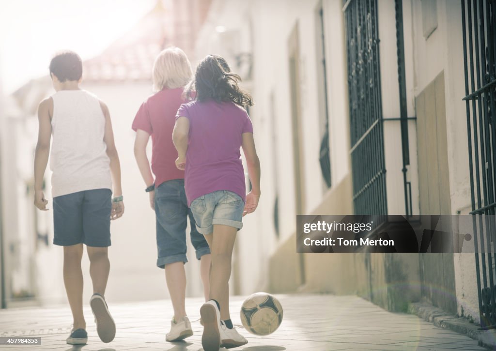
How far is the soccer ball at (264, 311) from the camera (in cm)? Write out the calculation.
Edges: (261, 292), (261, 336)
Real span ~ 23.1 cm
Apparent span = 336 - 292 = 44 px
Focal length ~ 1830 px
Distance = focal length * real span / apparent span = 1830 * 23.1 / 44 = 960.8 cm
